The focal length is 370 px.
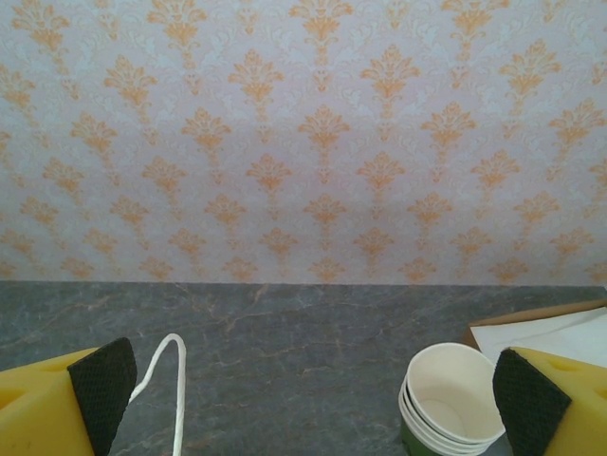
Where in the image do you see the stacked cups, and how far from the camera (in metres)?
(446, 399), 0.401 metres

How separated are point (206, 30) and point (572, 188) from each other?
1.572 ft

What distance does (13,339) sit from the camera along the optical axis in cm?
57.3

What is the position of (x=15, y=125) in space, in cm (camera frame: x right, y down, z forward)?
(-36.2, -12.3, 45.6)

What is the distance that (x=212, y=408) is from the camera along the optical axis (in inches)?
18.96

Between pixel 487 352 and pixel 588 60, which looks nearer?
pixel 588 60

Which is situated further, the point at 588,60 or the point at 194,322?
the point at 194,322

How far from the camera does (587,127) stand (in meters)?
0.418

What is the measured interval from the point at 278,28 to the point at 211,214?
27.1cm

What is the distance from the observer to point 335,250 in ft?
1.872

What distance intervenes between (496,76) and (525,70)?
2.9 centimetres

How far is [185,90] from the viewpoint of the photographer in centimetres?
41.5

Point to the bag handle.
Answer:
(181,376)

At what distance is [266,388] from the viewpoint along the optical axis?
49.8cm

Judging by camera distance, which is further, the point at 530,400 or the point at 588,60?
the point at 588,60

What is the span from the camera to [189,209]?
0.533 m

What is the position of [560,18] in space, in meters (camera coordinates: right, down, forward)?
(0.239, -0.195, 0.348)

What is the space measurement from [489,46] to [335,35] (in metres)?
0.155

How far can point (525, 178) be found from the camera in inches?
18.41
